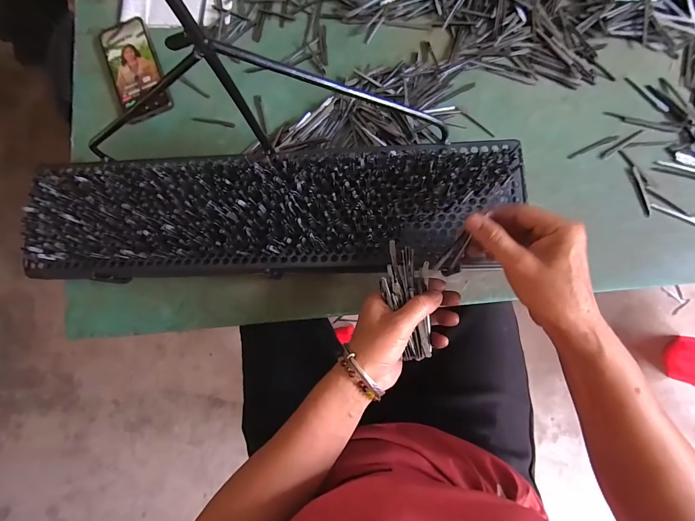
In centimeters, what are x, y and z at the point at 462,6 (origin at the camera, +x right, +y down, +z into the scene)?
(16.6, -36.7, 46.6)

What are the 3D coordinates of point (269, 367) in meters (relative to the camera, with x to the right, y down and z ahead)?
(-0.124, 0.170, 0.511)

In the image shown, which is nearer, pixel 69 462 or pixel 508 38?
pixel 508 38

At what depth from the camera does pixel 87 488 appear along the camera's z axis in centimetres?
107.4

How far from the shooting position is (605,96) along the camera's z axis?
435 millimetres

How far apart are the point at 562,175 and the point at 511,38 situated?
210mm

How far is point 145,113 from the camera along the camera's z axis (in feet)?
1.60

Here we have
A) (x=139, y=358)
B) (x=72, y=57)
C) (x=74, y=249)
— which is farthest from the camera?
(x=139, y=358)

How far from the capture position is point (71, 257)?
1.275 feet

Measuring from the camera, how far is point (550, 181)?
1.426 feet

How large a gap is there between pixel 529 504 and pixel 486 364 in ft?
0.49

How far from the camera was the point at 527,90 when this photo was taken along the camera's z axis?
0.45 metres

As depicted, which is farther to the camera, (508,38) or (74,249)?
(508,38)

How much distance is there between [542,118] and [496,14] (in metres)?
0.16

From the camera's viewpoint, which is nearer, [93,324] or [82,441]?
[93,324]

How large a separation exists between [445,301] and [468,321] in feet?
0.47

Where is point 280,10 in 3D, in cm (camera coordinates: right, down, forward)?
(-10.3, -39.0, 50.3)

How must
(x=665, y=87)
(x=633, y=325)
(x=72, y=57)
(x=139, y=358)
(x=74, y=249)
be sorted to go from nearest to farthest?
(x=74, y=249), (x=665, y=87), (x=72, y=57), (x=633, y=325), (x=139, y=358)

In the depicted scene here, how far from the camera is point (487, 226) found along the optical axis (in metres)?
0.28

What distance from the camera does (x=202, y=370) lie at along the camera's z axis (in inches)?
41.82

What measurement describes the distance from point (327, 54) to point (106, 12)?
0.37m

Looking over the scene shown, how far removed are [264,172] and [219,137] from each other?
160 mm

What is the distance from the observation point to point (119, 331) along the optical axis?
44.2 centimetres
